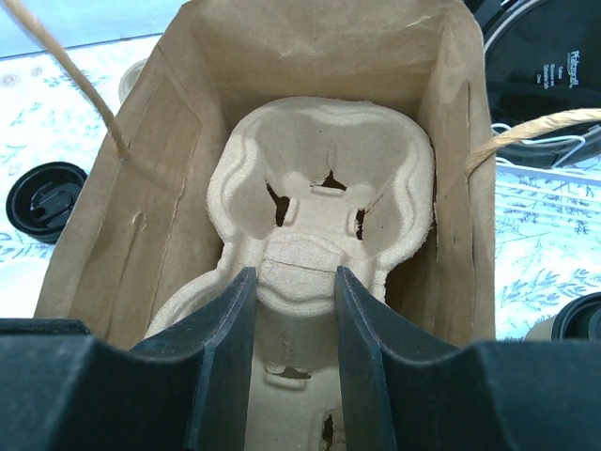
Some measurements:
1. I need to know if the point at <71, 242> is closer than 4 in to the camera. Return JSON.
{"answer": false}
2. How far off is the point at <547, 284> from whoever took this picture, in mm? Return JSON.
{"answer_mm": 360}
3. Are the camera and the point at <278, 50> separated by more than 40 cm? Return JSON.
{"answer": false}
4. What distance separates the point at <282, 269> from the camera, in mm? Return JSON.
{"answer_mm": 148}
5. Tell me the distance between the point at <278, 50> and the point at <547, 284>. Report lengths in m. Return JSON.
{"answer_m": 0.342}
